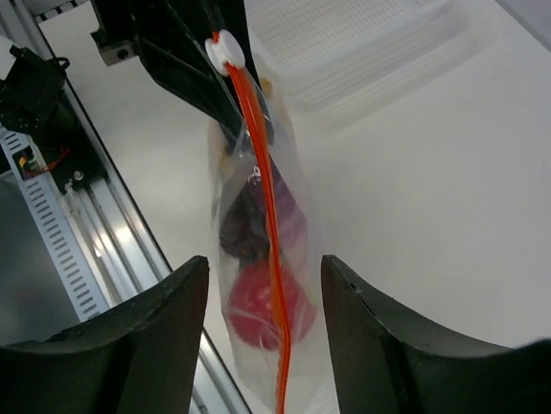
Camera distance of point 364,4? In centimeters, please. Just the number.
65

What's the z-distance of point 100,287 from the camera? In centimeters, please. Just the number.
49

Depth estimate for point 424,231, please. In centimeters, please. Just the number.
52

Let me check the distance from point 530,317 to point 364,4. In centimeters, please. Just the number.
55

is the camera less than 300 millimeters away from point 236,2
yes

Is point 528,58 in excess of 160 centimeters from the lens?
no

